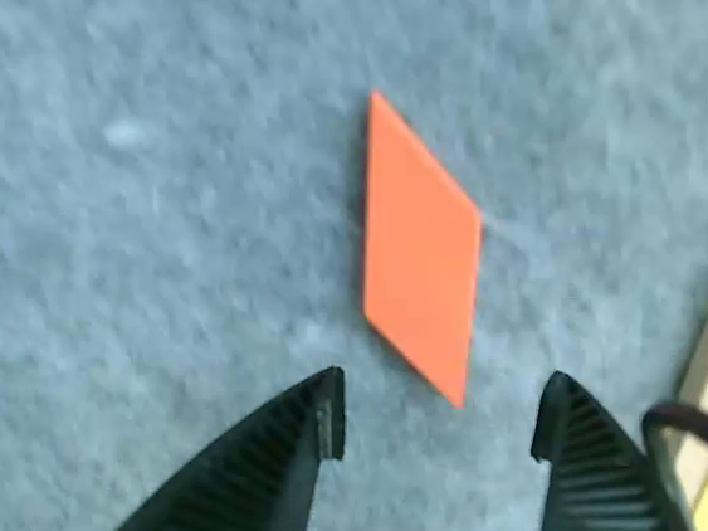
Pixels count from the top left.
The flat orange parallelogram at (420, 247) lies at roughly 4.9 in from the camera.
From the lens, the point at (82, 524) is about 6.7 in away.
The estimated depth of the point at (167, 183) from the camera is 5.3 in.
